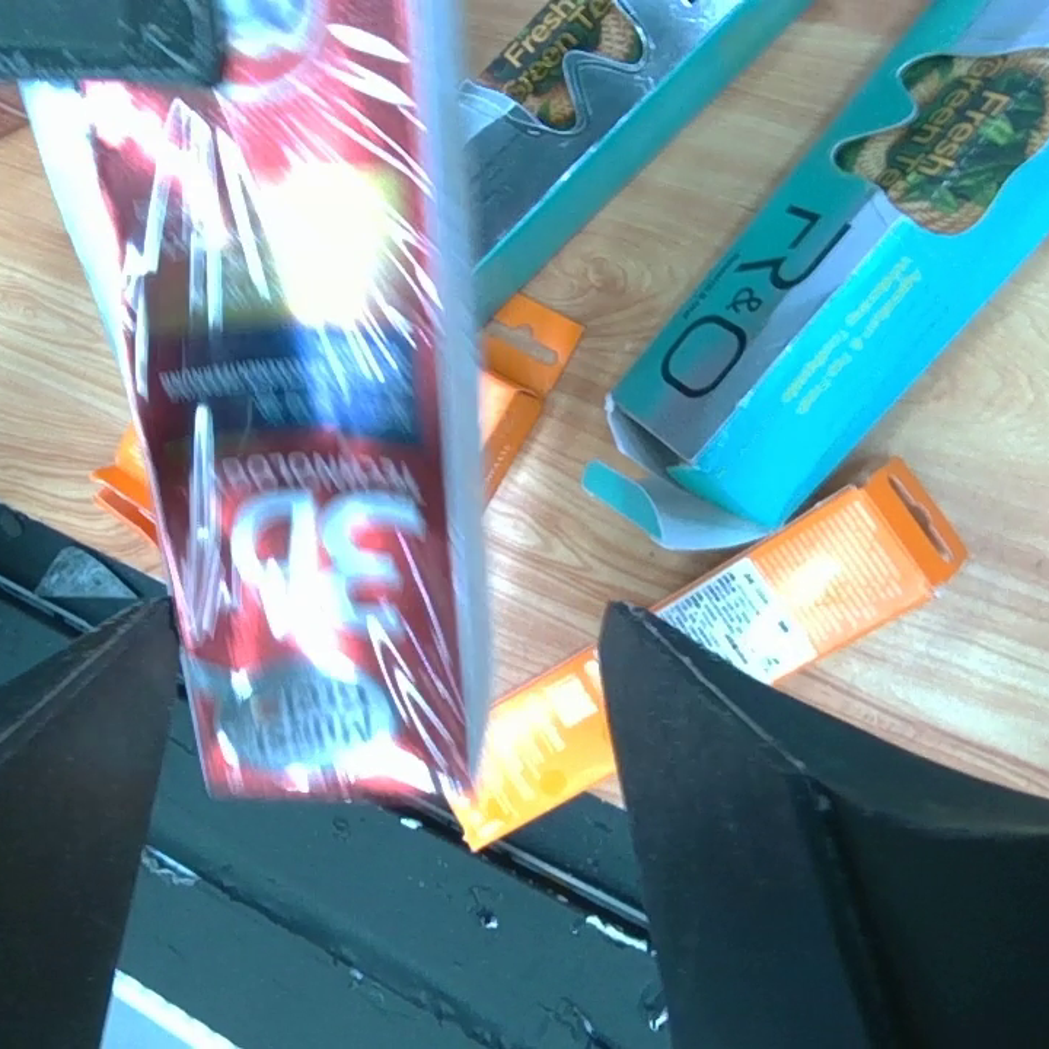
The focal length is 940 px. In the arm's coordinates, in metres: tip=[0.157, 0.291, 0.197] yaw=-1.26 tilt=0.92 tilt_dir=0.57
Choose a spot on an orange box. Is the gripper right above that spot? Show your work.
Orange box: pixel (857, 563)
Where the gripper would land: (421, 617)
Offset right in the image ~ 0.087 m
Offset up in the image ~ 0.005 m
Image right, in the arm's axes = (cos(yaw), sin(yaw)) = (cos(-1.26), sin(-1.26)) = (0.306, -0.952)
Image up, in the arm's axes = (-sin(yaw), cos(yaw)) = (0.952, 0.306)
Move = offset right * image right + offset up * image up = 0.087 * (0.306, -0.952) + 0.005 * (0.952, 0.306) = (0.031, -0.081) m
Target = tip + move = (0.157, 0.291) + (0.031, -0.081) = (0.188, 0.210) m
Distance to move = sqrt(0.031**2 + (-0.081)**2) = 0.087 m
Lined up (within 0.02 m)? 0.087 >= 0.02, so no
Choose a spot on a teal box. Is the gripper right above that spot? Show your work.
Teal box: pixel (1019, 89)
Where the gripper would land: (421, 617)
Offset right in the image ~ 0.121 m
Offset up in the image ~ 0.123 m
Image right, in the arm's axes = (cos(yaw), sin(yaw)) = (cos(-1.26), sin(-1.26)) = (0.306, -0.952)
Image up, in the arm's axes = (-sin(yaw), cos(yaw)) = (0.952, 0.306)
Move = offset right * image right + offset up * image up = 0.121 * (0.306, -0.952) + 0.123 * (0.952, 0.306) = (0.154, -0.078) m
Target = tip + move = (0.157, 0.291) + (0.154, -0.078) = (0.311, 0.213) m
Distance to move = sqrt(0.154**2 + (-0.078)**2) = 0.173 m
Lined up (within 0.02 m)? 0.173 >= 0.02, so no
